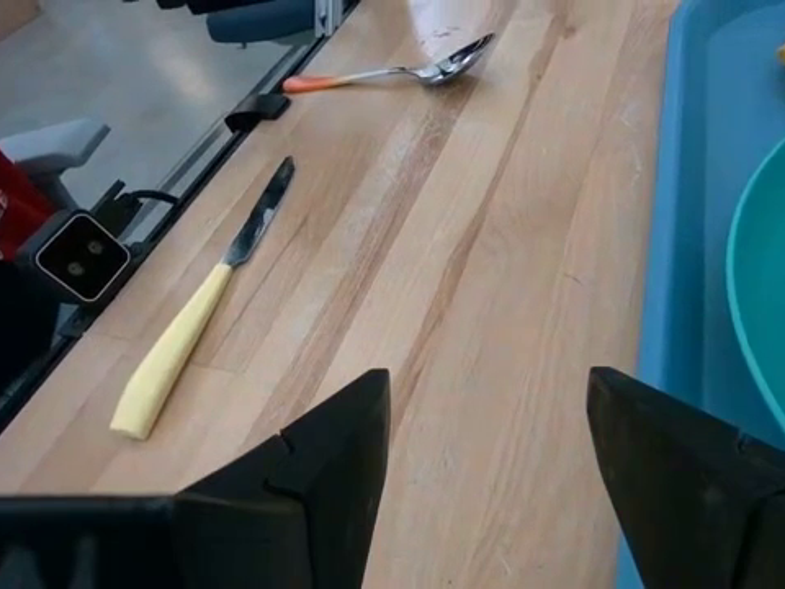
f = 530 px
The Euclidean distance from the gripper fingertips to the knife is 23 centimeters.
